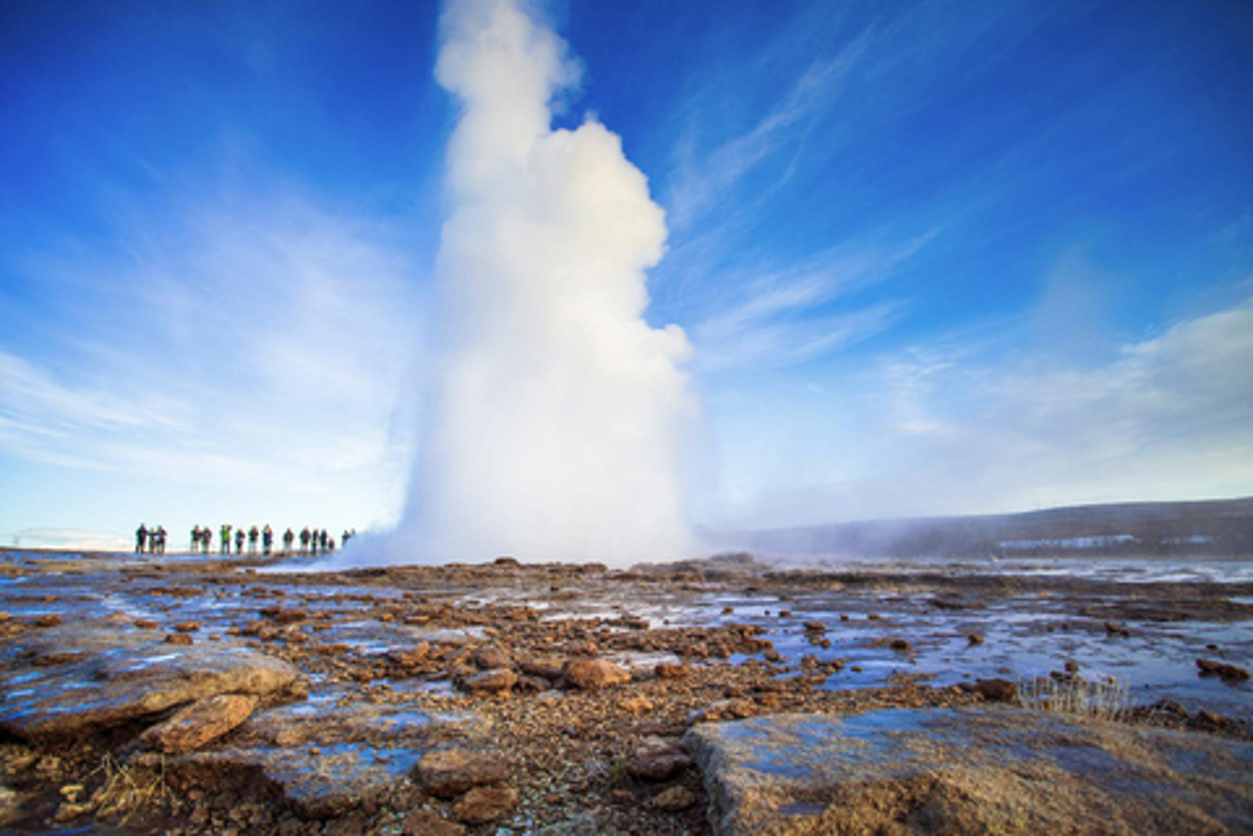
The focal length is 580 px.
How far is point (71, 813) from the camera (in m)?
4.449
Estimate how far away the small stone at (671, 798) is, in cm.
441.0
